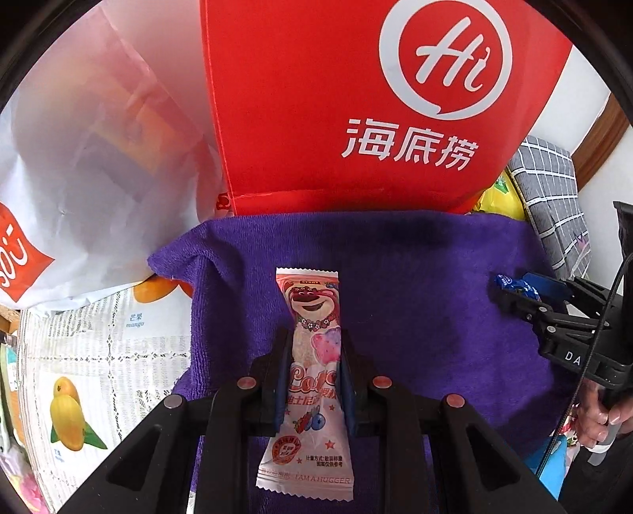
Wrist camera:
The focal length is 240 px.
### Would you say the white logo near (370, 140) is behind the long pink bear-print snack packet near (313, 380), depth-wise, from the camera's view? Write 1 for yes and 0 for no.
1

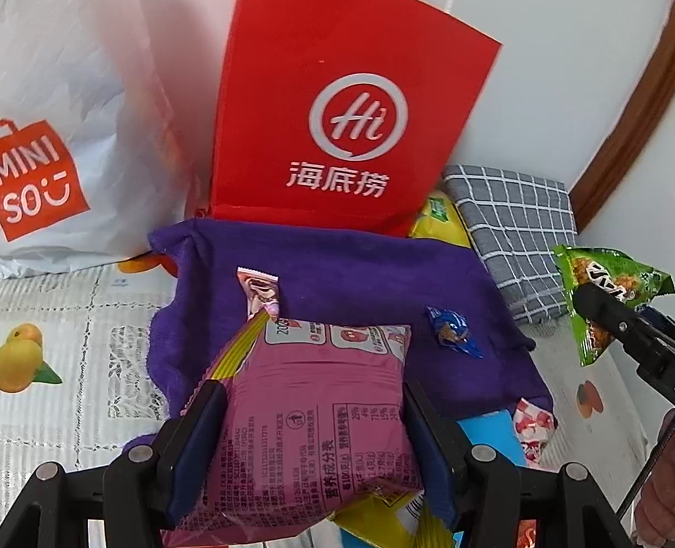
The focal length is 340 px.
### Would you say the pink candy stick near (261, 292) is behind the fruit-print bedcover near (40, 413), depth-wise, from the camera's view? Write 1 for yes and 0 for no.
1

